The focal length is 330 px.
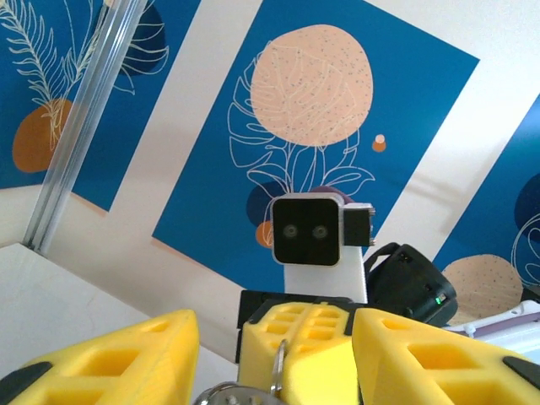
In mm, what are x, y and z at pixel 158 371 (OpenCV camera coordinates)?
(-22, 33, 65)

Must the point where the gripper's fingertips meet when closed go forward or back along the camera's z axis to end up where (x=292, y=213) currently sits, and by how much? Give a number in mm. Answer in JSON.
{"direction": "forward", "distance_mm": 105}

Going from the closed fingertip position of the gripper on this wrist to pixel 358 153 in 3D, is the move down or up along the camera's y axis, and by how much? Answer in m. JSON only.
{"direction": "up", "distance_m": 0.131}

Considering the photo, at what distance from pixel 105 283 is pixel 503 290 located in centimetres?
84.9

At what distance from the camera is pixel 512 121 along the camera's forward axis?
2.022 feet

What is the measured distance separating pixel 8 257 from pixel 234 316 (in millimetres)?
463

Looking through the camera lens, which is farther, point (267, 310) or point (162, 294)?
point (162, 294)

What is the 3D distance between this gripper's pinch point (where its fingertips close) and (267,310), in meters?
0.078

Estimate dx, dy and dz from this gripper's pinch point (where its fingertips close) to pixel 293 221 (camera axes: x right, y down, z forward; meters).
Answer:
(0.012, -0.023, 0.105)

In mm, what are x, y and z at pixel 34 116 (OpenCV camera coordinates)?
(-428, -156, 595)

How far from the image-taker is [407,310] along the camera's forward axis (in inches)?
9.45

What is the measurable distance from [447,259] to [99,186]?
0.749m

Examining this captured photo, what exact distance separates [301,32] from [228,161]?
29.0 cm

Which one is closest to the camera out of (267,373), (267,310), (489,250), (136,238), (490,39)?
(267,373)

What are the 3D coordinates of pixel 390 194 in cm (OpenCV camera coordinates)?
(23.8, -1.5, 65.9)

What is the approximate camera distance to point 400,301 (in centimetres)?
24.4

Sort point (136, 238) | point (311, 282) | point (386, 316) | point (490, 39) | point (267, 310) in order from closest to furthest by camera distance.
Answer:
point (386, 316)
point (267, 310)
point (311, 282)
point (490, 39)
point (136, 238)

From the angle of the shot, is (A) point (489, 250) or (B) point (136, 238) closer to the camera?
(A) point (489, 250)

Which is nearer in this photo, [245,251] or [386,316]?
[386,316]

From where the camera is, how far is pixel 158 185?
2.334ft

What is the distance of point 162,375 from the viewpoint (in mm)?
67

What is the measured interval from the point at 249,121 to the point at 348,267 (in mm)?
520

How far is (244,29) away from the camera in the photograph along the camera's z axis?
25.58 inches

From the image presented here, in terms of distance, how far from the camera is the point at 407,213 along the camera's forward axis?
0.659 m

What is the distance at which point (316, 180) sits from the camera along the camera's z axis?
0.672 m

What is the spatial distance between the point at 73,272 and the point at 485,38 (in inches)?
38.56

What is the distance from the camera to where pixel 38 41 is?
20.93 inches
